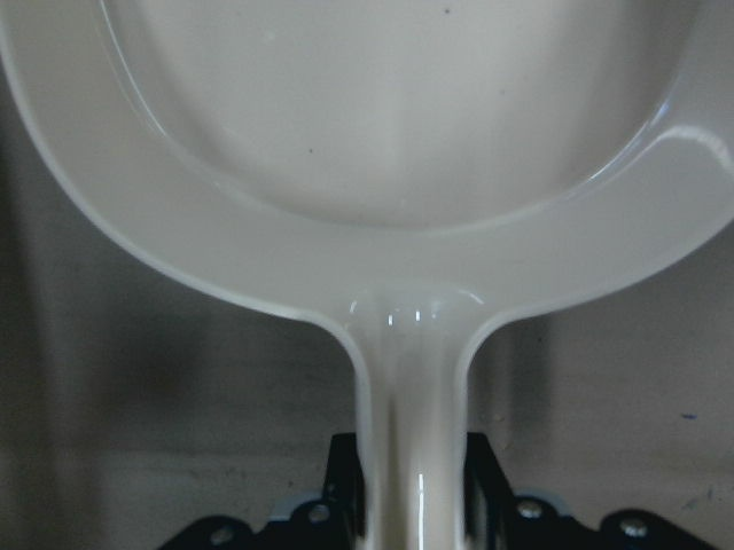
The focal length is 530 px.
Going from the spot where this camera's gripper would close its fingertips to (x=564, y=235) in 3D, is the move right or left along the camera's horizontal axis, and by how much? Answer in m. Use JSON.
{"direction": "right", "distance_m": 0.051}

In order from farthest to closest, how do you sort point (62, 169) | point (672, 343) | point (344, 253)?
1. point (672, 343)
2. point (344, 253)
3. point (62, 169)

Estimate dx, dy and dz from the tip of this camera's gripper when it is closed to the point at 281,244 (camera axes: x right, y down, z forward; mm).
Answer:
(-43, -69, 25)

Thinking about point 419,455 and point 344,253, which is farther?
point 344,253

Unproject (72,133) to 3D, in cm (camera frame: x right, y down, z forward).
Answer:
(-8.4, -3.9, 14.8)

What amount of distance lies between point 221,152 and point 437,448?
126 mm

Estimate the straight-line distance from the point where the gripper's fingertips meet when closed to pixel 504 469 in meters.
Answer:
0.101

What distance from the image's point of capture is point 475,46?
0.593 ft

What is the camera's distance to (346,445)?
5.79 inches

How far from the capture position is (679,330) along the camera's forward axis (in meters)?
0.226

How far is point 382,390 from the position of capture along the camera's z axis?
0.469ft

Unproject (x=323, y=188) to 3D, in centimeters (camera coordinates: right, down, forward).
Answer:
(-1.8, -3.1, 19.4)

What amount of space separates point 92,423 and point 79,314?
0.173 feet

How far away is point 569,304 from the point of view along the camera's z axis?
0.135m

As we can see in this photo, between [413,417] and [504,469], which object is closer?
[413,417]

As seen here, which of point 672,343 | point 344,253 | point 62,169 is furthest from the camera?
point 672,343

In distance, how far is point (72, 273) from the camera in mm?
232

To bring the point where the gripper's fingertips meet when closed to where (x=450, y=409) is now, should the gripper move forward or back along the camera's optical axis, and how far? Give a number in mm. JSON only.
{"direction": "back", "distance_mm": 19}

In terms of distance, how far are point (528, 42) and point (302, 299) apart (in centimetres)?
11.8

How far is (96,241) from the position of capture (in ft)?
0.749

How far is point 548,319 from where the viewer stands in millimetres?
228

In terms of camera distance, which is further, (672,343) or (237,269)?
(672,343)

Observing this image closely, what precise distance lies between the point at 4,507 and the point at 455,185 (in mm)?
265

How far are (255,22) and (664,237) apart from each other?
0.146 metres

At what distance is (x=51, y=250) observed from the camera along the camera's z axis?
0.230 metres

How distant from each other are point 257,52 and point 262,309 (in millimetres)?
97

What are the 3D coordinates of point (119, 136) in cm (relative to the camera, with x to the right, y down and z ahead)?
(-8.1, -4.3, 17.0)
